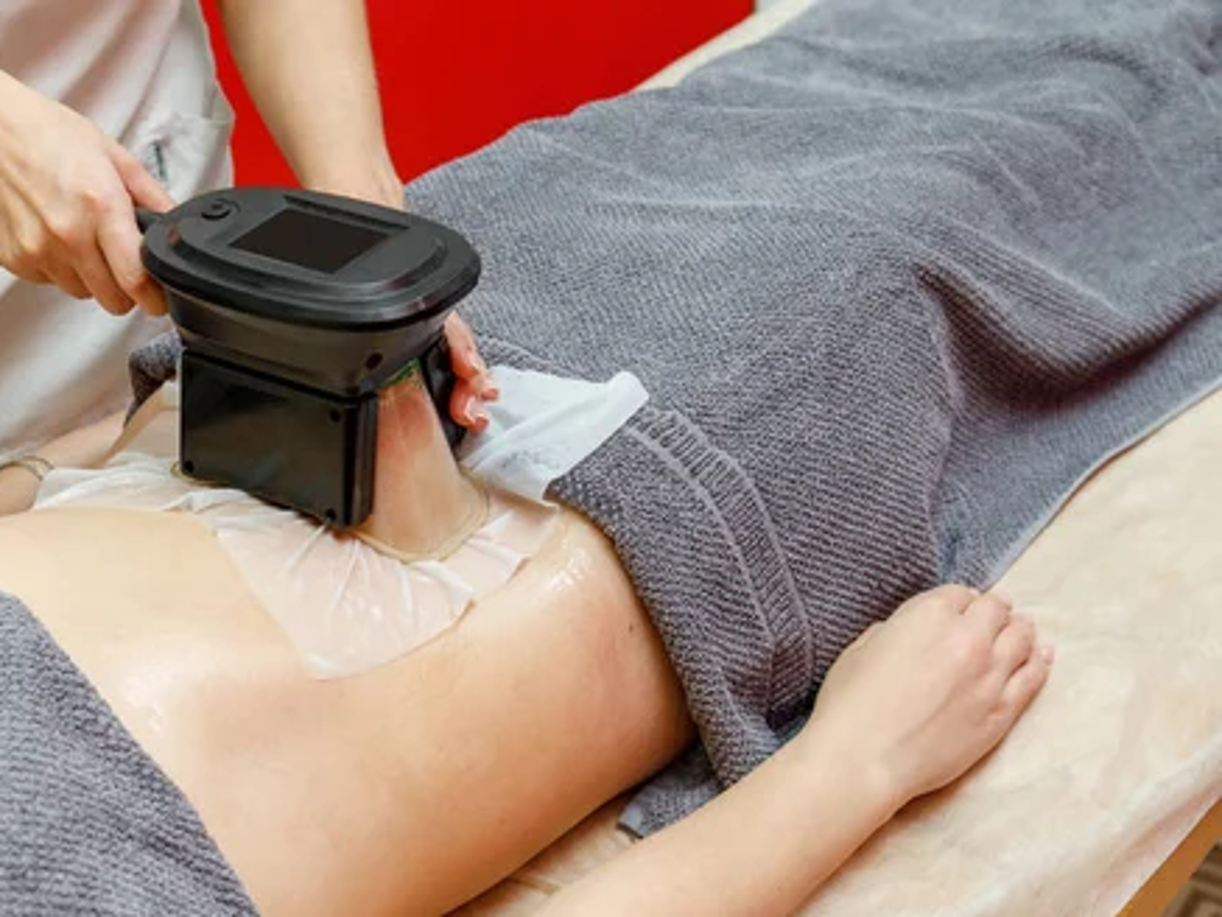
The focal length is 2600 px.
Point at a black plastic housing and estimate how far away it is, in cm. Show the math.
Position in the image: (303, 336)
Opposite edges: (275, 501), (325, 197)
Apparent size = √((325 - 275)² + (501 - 197)²) = 308 px
Actual size ≈ 16.2 cm
Distance = focal length × actual size / apparent size = 2600 × 16.2 / 308 = 136.8 cm
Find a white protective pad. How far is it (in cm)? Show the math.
Position in the image: (345, 568)
Opposite edges: (37, 507), (641, 401)
Apparent size = √((641 - 37)² + (507 - 401)²) = 613 px
Actual size ≈ 34.4 cm
Distance = focal length × actual size / apparent size = 2600 × 34.4 / 613 = 145.9 cm
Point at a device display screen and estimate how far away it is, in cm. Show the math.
Position in the image: (308, 241)
Opposite edges: (233, 241), (387, 239)
Apparent size = √((387 - 233)² + (241 - 239)²) = 154 px
Actual size ≈ 8.1 cm
Distance = focal length × actual size / apparent size = 2600 × 8.1 / 154 = 136.8 cm
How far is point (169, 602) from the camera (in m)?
1.374
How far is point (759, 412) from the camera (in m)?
1.547
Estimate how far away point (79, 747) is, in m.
1.254
